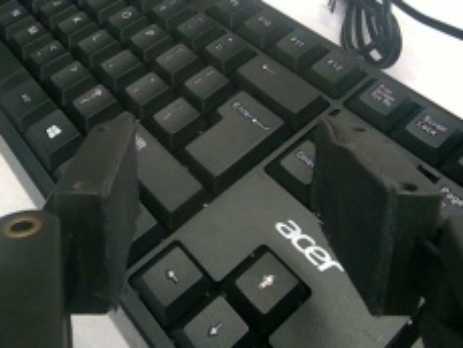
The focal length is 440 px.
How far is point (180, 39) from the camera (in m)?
0.19
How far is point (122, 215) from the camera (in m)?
0.08
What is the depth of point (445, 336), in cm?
6.6
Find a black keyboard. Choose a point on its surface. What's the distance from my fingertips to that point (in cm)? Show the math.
Where the fingertips would meet: pixel (221, 160), depth ≈ 11.2 cm
Black keyboard: pixel (87, 27), depth ≈ 19.9 cm
Ahead = object depth - fingertip depth = 19.9 - 11.2 = 8.7 cm
Right of the fingertips ≈ -5.4 cm
Down from the fingertips ≈ -5.4 cm
Total distance = sqrt(ahead^2 + right^2 + down^2) = sqrt(8.7^2 + (-5.4)^2 + (-5.4)^2) = 11.6 cm
